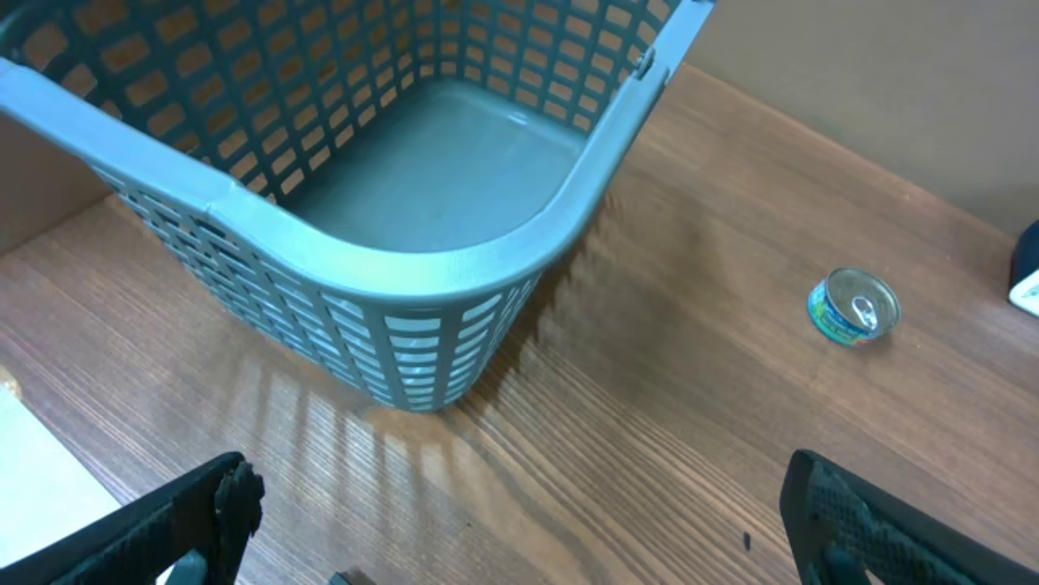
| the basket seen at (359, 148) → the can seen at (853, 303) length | 19.9 in |
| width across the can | 2.8 in |
